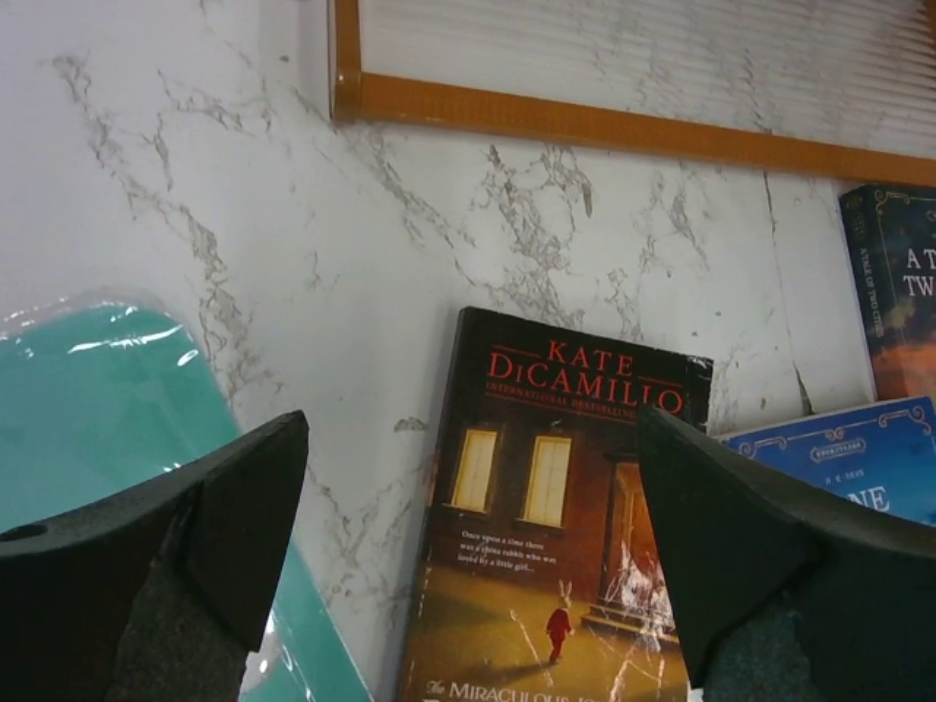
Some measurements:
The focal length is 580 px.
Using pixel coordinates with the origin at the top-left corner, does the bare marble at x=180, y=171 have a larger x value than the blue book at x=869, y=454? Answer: no
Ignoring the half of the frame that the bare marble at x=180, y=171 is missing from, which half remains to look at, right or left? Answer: left
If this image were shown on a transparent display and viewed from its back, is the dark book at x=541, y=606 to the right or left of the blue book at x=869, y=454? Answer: right
